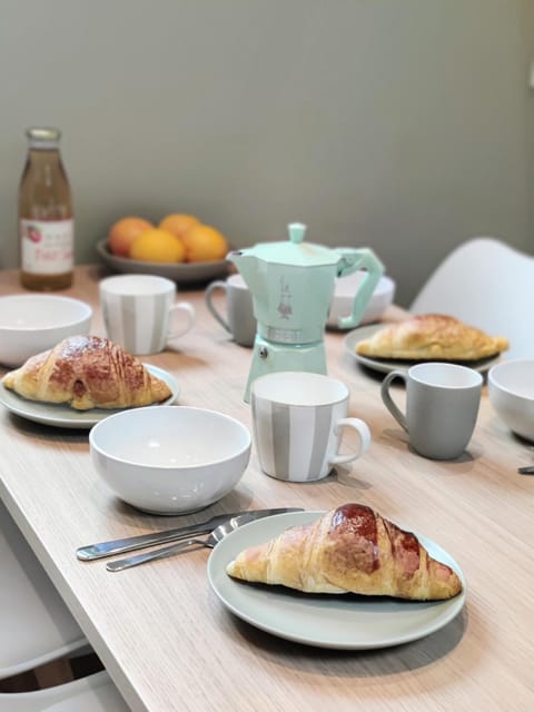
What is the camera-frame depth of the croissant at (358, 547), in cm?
80.5
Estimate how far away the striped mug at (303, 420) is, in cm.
103.3
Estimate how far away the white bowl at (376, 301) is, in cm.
164.8
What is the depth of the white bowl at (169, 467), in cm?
103.5
